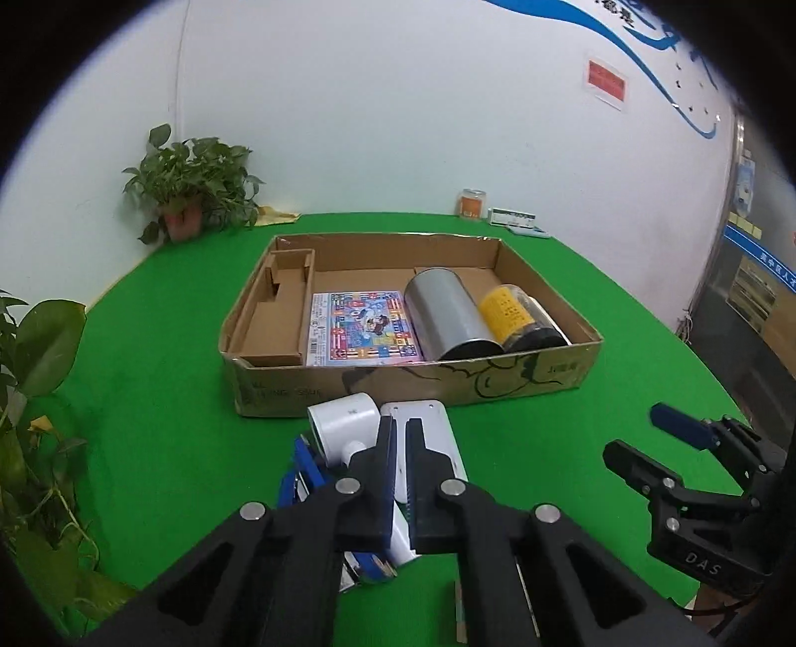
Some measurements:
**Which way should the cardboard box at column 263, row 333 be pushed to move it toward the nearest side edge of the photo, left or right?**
left

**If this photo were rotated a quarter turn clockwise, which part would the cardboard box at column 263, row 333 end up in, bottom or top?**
top

